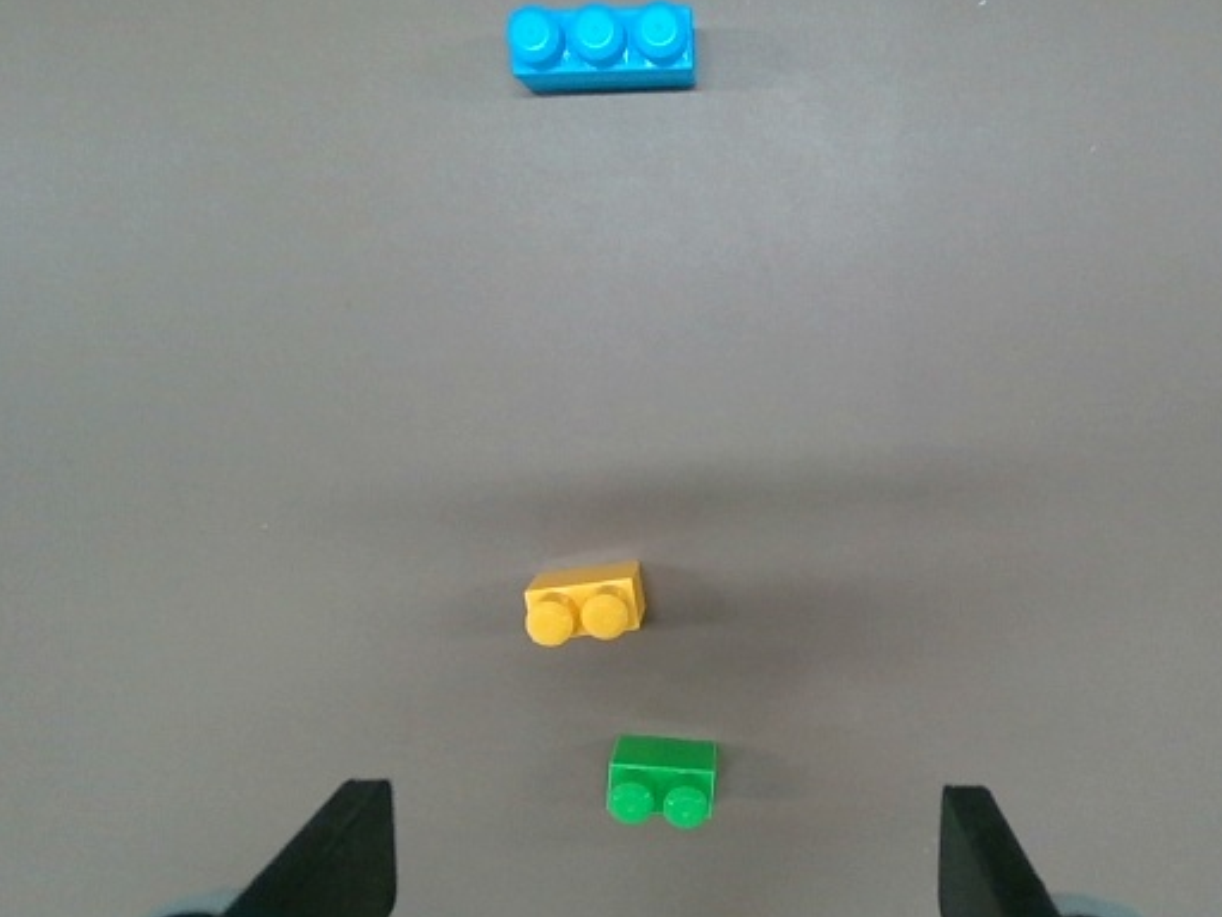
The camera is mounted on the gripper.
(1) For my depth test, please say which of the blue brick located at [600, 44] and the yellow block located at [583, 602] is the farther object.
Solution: the yellow block
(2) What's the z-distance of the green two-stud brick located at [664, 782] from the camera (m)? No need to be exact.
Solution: 0.54 m
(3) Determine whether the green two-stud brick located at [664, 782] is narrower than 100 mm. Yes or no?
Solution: yes
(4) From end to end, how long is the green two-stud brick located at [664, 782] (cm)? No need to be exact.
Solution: 6 cm
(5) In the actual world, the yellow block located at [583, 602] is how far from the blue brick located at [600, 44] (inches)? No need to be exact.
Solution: 12 in
